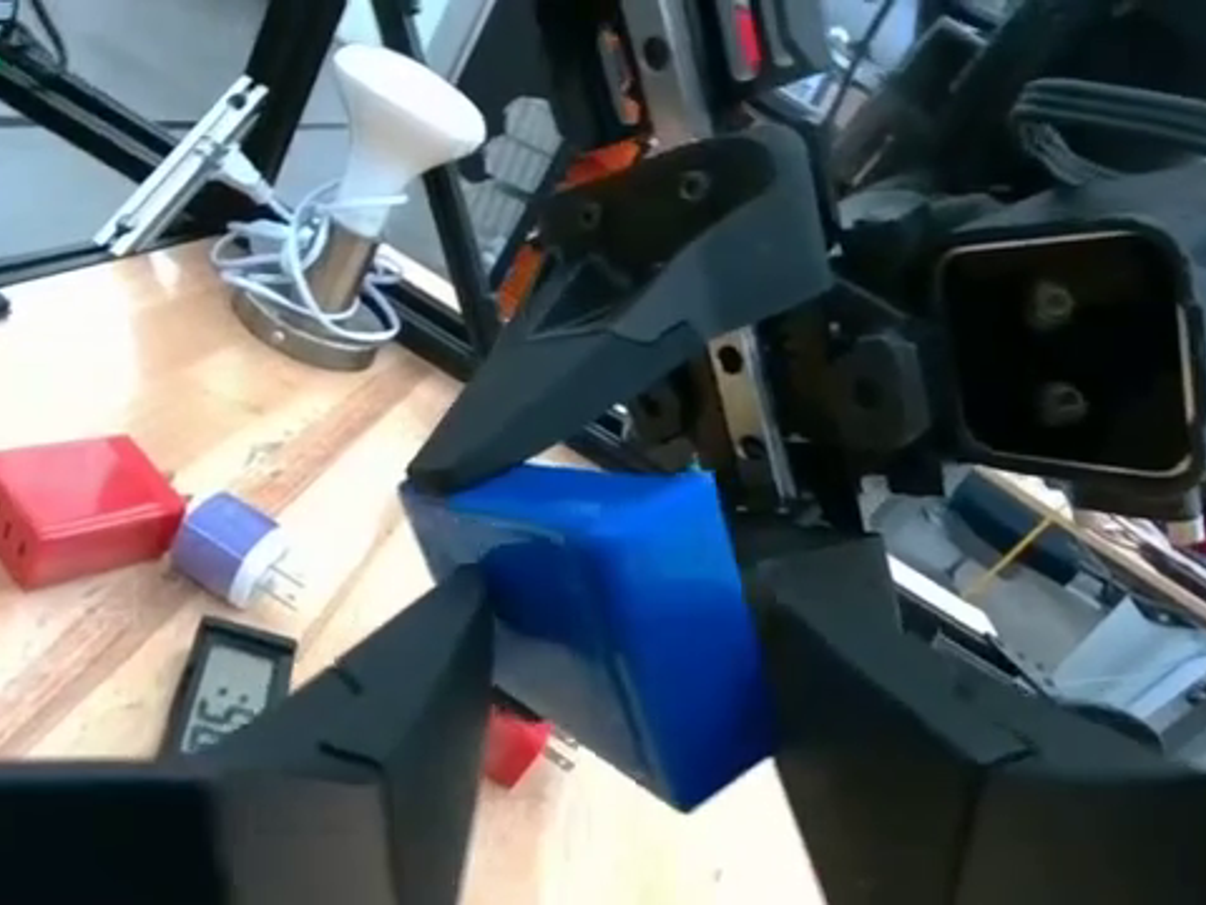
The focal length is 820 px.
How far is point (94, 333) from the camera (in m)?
0.40
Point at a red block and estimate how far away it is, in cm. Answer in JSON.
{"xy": [74, 506], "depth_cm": 27.1}
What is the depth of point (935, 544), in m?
3.04
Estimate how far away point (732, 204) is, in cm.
13.9
